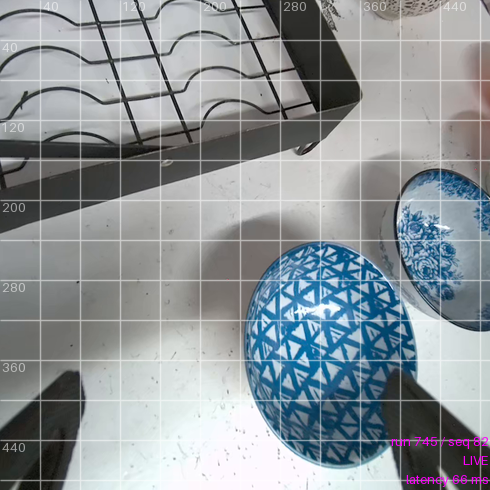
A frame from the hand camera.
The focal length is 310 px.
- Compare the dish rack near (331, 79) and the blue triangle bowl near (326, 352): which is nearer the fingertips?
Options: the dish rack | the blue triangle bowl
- the blue triangle bowl
